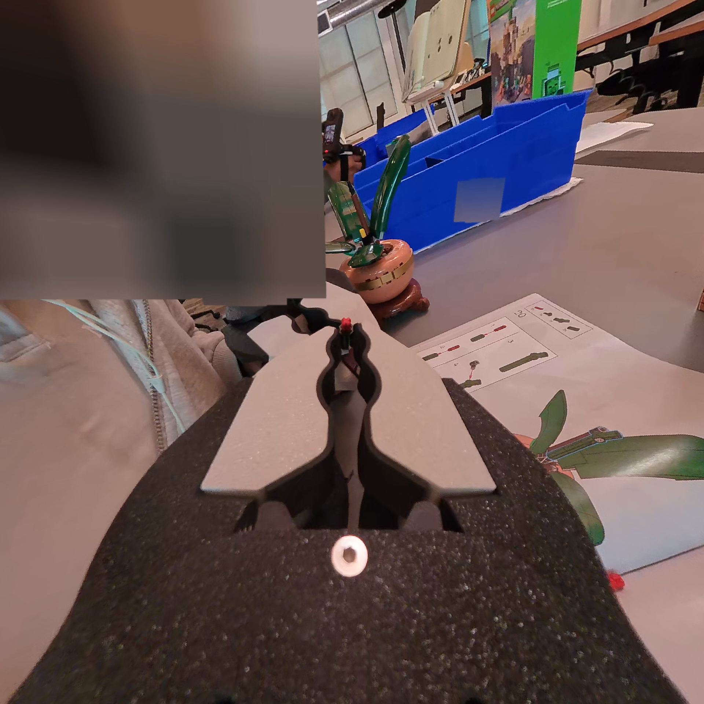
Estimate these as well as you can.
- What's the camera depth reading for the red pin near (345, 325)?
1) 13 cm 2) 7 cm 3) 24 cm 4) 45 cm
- 1
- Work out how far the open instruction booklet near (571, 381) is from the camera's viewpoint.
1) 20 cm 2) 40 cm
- 1
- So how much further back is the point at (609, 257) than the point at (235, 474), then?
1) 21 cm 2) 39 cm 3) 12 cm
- 1
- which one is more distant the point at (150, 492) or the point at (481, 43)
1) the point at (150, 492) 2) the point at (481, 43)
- 2
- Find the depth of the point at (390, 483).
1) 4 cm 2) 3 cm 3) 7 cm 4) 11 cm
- 3
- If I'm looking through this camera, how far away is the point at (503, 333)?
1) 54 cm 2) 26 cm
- 2
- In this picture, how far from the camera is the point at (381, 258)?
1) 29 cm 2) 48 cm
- 1
